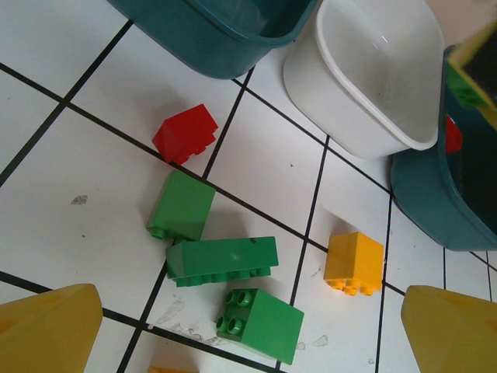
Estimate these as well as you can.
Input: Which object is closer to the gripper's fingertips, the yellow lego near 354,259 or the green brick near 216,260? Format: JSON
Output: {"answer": "green brick"}
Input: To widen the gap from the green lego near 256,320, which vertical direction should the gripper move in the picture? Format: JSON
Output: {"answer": "up"}
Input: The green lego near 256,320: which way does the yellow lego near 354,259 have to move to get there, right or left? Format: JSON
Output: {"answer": "left"}
